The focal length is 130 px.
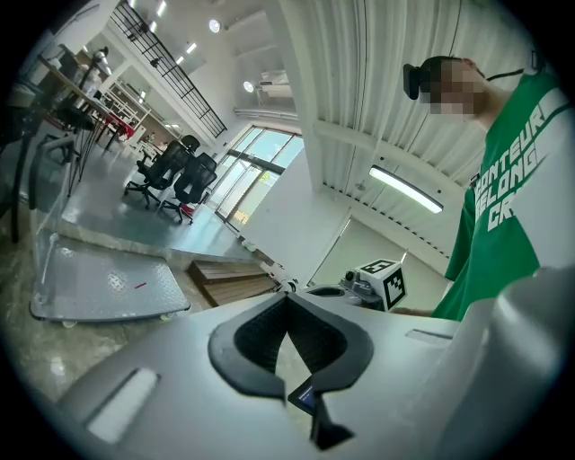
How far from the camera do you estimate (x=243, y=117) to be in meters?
5.741

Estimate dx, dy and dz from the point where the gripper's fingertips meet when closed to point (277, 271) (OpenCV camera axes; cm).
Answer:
(-22.8, 103.4, 309.0)

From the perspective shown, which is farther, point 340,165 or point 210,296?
point 340,165

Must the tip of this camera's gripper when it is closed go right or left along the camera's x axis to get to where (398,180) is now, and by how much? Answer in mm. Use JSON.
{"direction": "right", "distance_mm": 1475}

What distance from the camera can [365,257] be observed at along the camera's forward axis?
3.032 metres

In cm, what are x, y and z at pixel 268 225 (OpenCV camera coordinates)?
(-50.9, -3.4, 380.1)

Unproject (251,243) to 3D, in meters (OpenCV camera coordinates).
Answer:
(-0.981, 0.470, 3.710)

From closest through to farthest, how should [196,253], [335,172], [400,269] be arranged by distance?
1. [400,269]
2. [196,253]
3. [335,172]

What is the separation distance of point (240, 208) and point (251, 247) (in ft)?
5.718

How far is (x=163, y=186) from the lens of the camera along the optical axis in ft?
5.046

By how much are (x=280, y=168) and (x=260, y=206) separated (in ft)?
5.279

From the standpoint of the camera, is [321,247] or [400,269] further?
[321,247]

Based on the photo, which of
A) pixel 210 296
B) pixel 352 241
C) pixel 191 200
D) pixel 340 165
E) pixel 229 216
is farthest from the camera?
pixel 229 216

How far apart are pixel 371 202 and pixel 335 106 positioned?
224.1 cm

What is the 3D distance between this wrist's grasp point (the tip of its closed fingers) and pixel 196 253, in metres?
1.822

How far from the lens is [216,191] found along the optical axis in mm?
5221

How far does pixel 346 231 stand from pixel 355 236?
26.6cm

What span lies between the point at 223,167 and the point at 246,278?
523.6 cm

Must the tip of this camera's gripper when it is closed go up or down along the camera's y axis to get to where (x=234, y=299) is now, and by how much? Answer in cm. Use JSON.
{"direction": "down", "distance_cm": 85.8}

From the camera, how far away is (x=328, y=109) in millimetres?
1507

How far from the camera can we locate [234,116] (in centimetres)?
572.3

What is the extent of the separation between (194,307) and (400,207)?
12.084 feet

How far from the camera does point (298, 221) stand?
3.593 metres

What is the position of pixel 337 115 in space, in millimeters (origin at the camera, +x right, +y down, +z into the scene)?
(727, -1591, 1540)

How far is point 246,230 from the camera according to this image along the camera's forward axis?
3.957 meters

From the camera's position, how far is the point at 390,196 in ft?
7.349

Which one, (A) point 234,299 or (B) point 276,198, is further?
(B) point 276,198
